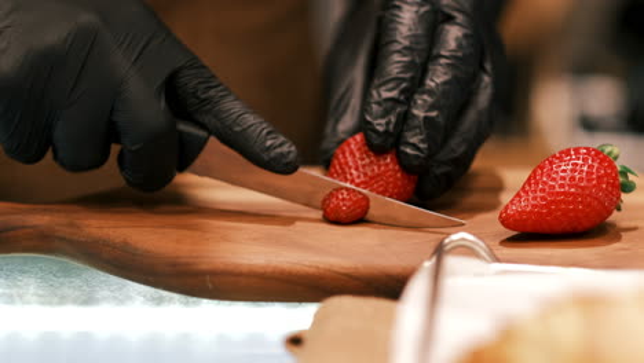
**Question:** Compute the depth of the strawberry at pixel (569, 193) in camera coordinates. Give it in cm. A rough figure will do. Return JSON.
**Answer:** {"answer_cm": 41}

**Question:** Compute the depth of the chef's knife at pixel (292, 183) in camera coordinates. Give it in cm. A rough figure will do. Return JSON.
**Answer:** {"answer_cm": 46}

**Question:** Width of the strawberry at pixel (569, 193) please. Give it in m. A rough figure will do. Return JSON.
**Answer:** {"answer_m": 0.03}

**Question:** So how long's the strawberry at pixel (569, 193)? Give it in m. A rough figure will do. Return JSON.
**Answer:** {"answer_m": 0.06}

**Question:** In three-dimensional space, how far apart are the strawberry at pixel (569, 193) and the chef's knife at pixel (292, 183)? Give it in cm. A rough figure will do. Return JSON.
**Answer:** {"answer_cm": 13}

